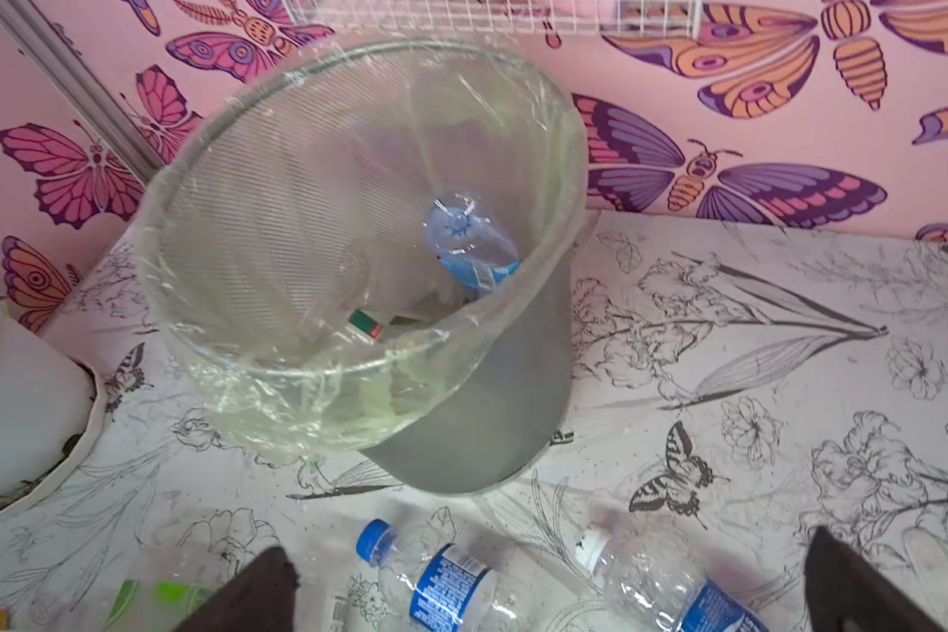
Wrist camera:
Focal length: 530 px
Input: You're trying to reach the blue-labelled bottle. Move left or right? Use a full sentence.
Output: To bring the tool in line with the blue-labelled bottle, nudge it left.
